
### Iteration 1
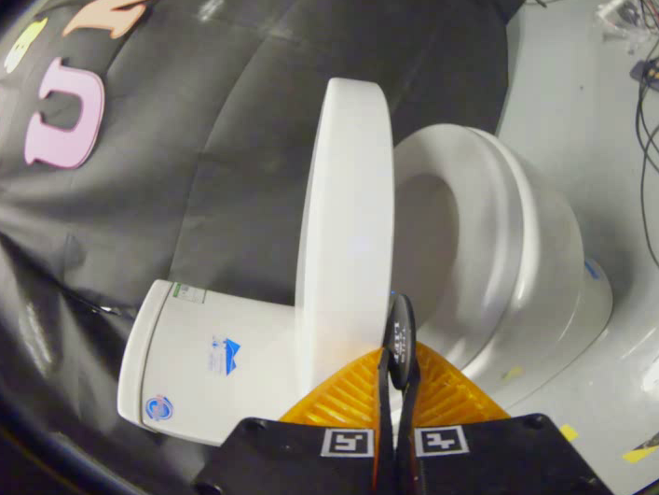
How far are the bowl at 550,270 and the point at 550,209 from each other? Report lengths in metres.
0.048 m

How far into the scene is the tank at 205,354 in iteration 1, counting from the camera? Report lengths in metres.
0.414 m


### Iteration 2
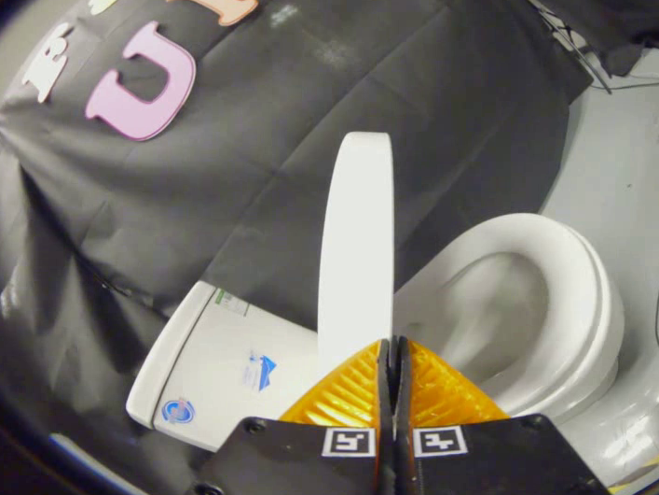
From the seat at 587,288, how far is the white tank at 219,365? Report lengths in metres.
0.454 m

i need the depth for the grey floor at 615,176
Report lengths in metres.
0.502 m

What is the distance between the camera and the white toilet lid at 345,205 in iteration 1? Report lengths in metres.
0.130 m

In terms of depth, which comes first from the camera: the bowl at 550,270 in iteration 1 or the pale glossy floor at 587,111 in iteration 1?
The bowl

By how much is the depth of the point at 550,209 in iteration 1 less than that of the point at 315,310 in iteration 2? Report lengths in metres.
0.584 m

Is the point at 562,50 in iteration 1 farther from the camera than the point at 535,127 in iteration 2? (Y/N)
N

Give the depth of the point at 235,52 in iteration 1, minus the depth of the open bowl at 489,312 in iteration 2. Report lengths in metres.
0.160 m

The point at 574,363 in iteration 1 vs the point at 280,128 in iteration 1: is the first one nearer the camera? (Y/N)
Y

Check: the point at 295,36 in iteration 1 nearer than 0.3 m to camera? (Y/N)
N

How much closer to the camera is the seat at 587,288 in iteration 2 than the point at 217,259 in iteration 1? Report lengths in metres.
0.514 m

